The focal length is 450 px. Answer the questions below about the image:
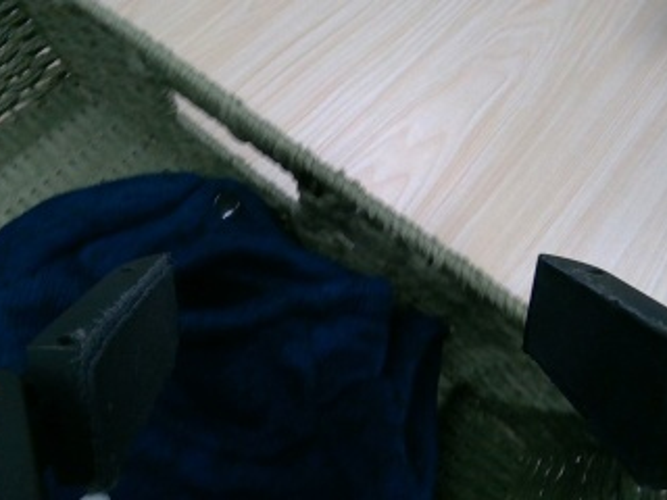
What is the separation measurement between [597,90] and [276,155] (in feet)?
0.902

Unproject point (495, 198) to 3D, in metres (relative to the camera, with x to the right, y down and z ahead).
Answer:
(0.101, -0.032, 0.289)

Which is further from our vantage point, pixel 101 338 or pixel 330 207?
pixel 330 207

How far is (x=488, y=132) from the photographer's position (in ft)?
1.015

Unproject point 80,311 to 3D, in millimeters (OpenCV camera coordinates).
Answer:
(-41, 10, 71)

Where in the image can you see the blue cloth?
(288,376)

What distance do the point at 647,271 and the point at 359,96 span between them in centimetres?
21.1

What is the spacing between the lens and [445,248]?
5.69 inches

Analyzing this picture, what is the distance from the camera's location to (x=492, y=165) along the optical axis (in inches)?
11.77

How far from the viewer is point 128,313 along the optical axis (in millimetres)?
75

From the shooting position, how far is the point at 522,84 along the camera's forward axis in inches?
12.88

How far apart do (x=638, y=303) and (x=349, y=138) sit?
246 millimetres

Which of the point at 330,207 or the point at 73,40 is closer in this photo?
the point at 330,207

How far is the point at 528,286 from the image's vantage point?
0.268 m

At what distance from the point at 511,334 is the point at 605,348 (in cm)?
7.4

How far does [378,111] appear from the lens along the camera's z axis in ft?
1.029

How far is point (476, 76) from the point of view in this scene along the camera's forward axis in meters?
0.329

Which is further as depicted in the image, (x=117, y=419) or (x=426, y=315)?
(x=426, y=315)
